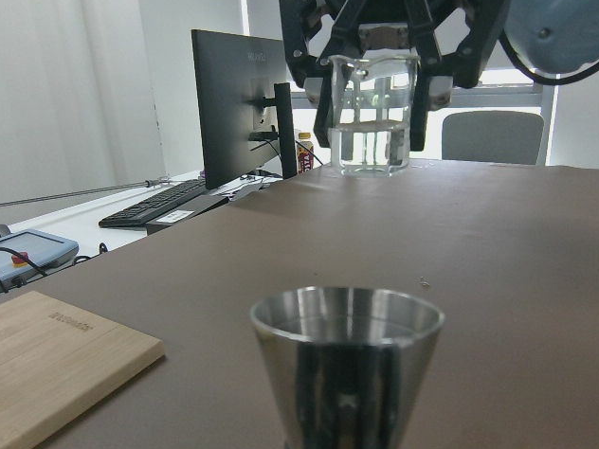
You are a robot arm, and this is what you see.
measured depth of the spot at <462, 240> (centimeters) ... 68
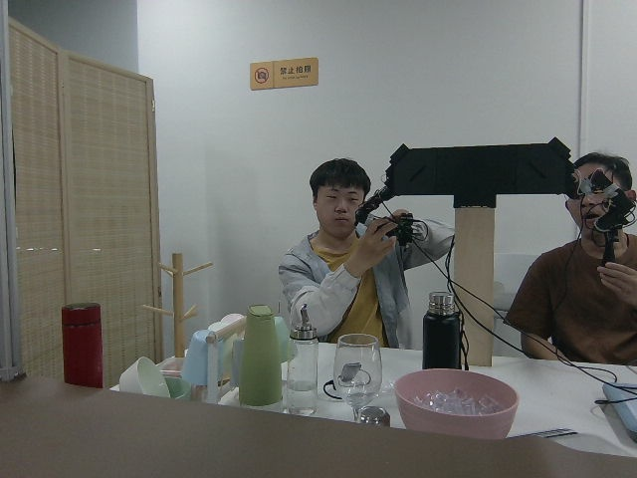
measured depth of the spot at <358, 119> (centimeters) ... 253
